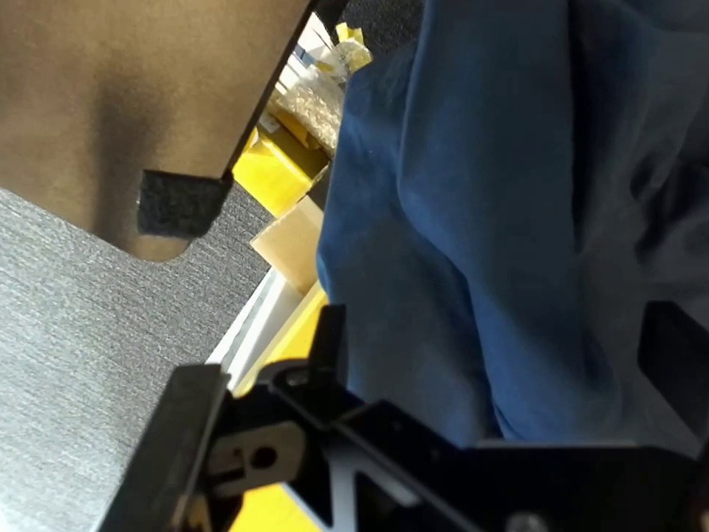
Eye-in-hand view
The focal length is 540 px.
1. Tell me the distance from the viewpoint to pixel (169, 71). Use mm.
201
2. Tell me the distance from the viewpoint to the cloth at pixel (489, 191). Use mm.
170
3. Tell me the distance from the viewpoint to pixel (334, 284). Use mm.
217
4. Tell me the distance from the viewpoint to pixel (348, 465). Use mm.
95
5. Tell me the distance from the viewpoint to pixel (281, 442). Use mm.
103
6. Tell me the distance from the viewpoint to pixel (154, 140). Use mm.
212
